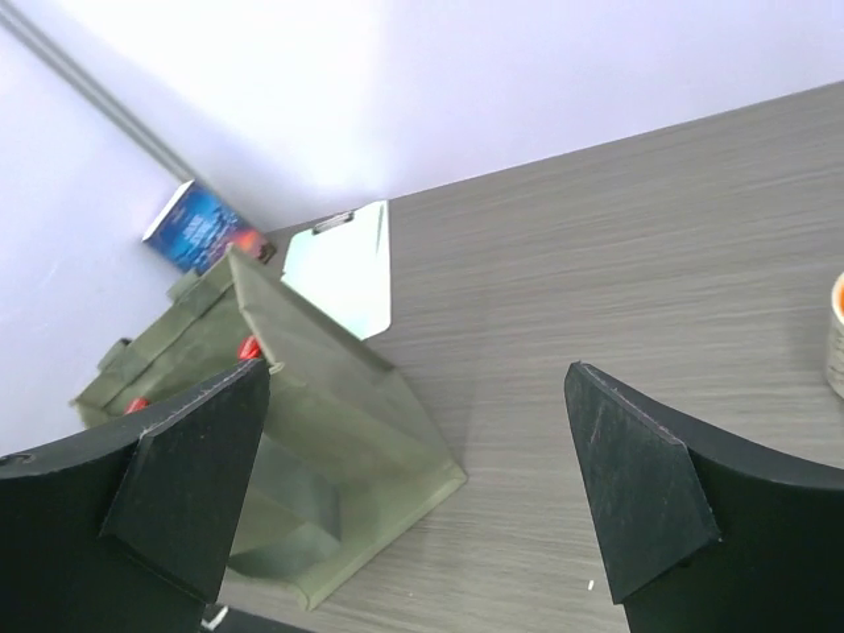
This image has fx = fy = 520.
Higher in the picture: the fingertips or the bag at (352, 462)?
the fingertips
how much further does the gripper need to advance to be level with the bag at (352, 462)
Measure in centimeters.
12.1 centimeters
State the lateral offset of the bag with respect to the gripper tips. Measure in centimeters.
left 6.4 centimeters
